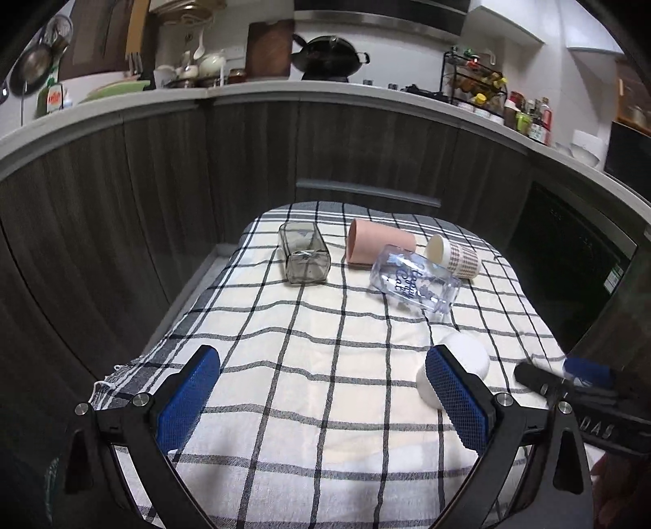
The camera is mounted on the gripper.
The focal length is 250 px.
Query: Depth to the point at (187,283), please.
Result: Roughly 91.6 centimetres.
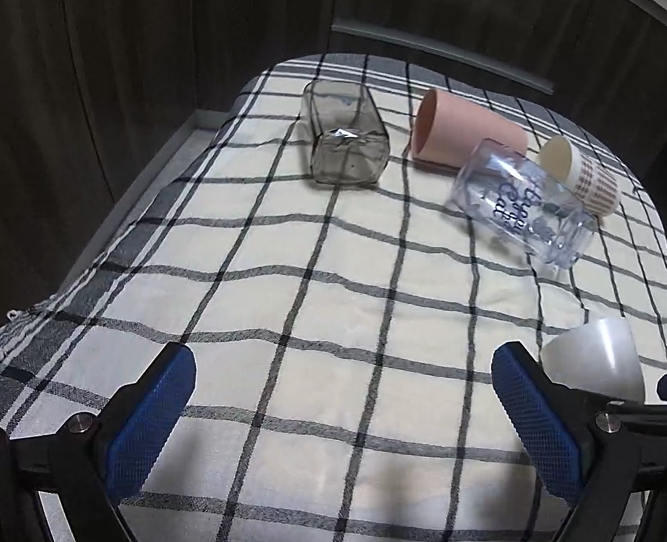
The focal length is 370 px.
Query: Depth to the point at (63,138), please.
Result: Roughly 52.3 centimetres.
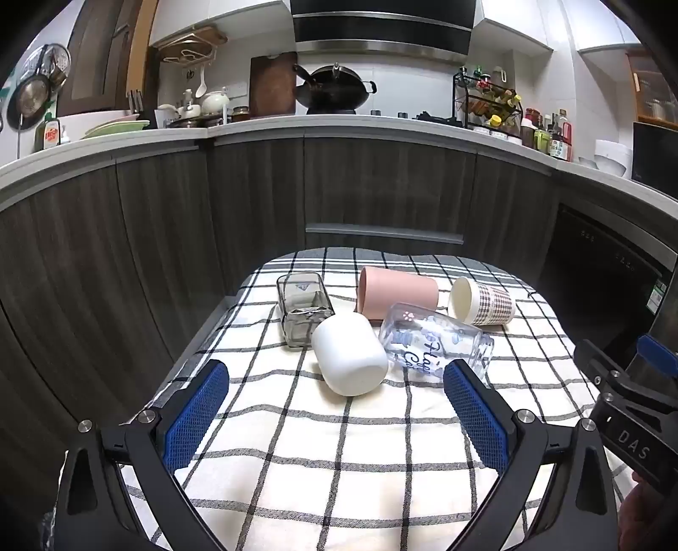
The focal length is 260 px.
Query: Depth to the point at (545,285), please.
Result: Roughly 83.6 centimetres.
